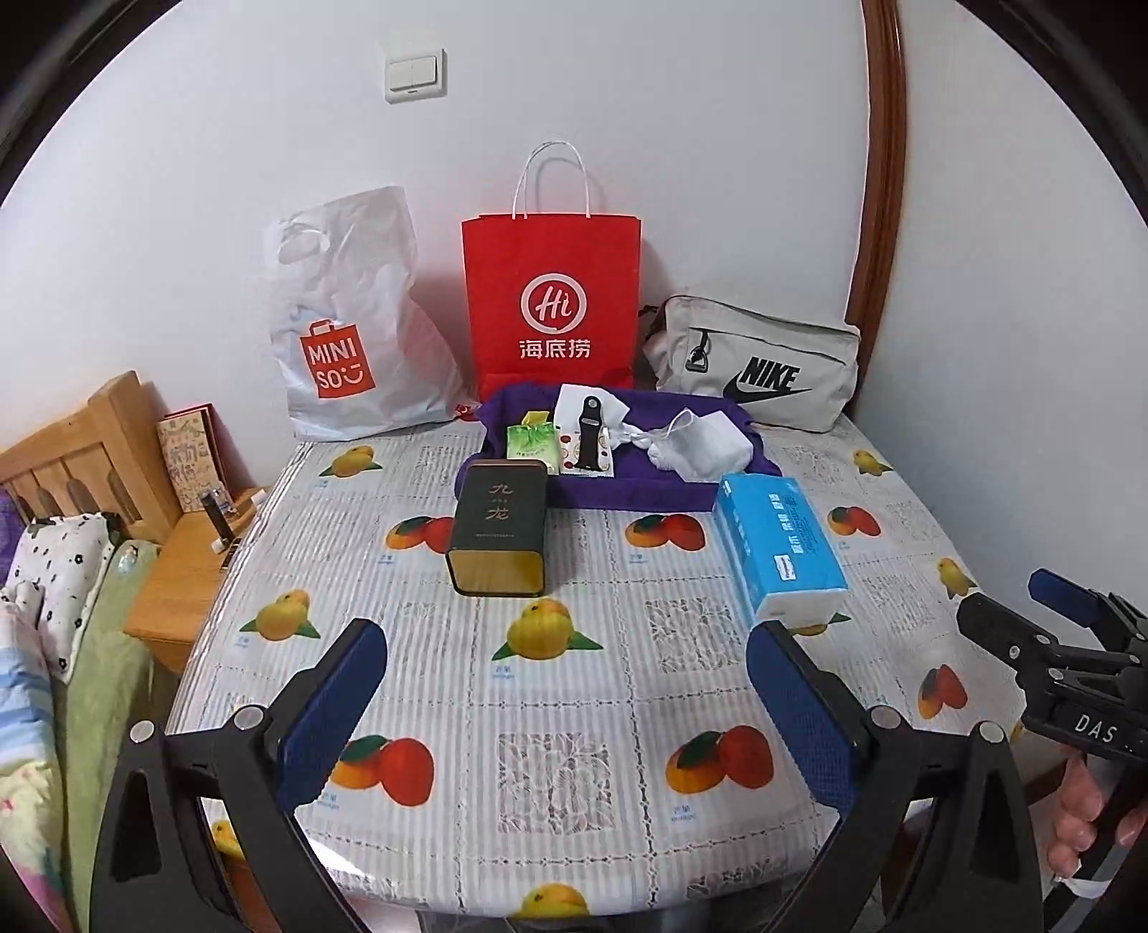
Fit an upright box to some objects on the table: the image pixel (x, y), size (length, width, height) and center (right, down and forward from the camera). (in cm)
blue box: [788, 570], [14.7, 9.2, 6.0], [18.6, 7.9, 38.1] cm
dark green box: [496, 547], [11.0, 7.9, 6.3], [-6.5, 5.9, 39.3] cm

